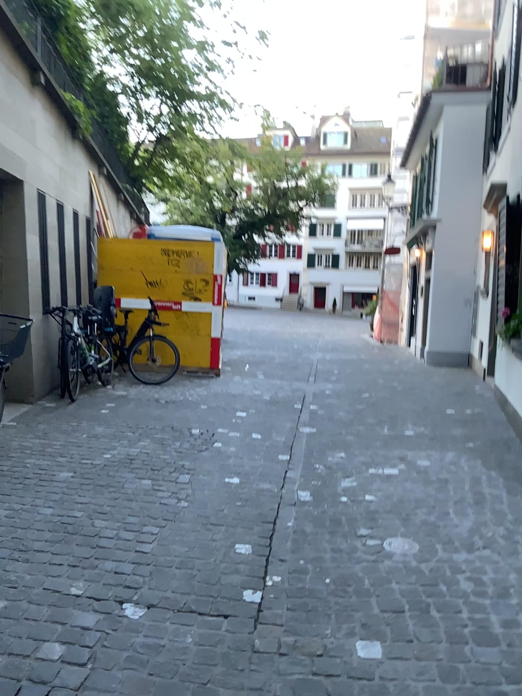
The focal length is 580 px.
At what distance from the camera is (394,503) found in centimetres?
355

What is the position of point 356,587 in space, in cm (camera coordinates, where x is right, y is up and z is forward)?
(43, -110, 257)

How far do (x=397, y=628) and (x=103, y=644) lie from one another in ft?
3.66

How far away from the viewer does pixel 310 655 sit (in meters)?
2.11

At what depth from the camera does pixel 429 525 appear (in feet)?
10.5

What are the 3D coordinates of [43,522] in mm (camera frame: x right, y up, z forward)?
(-1162, -975, 3107)

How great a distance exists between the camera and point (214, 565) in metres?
2.75

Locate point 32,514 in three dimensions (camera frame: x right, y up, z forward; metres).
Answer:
(-1.26, -0.96, 3.21)

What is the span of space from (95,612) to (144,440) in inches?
102

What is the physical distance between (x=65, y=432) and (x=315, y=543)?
8.96 feet

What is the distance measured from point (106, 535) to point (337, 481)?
65.7 inches

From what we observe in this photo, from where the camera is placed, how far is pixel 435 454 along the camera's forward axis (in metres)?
4.50

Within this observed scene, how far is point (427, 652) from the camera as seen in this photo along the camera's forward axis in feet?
6.91

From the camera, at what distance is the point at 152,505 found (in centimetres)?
343

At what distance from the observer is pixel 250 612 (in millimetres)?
2381

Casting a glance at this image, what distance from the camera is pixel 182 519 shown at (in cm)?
326
